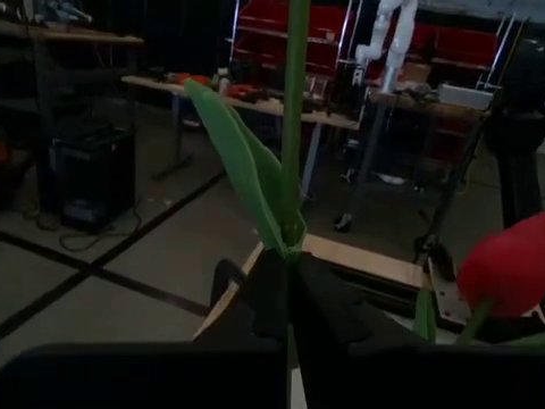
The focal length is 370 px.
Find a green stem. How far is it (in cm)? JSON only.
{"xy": [481, 311], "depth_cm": 15.7}
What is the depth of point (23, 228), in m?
2.16
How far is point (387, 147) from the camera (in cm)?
320.9
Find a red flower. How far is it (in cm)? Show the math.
Location: (504, 273)
Edges: (499, 234), (533, 306)
Apparent span = sqrt((533 - 499)**2 + (306 - 234)**2) = 80 px
Actual span ~ 3.1 cm
Depth = focal length * actual span / apparent span = 370 * 3.1 / 80 = 14.3 cm
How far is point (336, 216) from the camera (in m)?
2.86
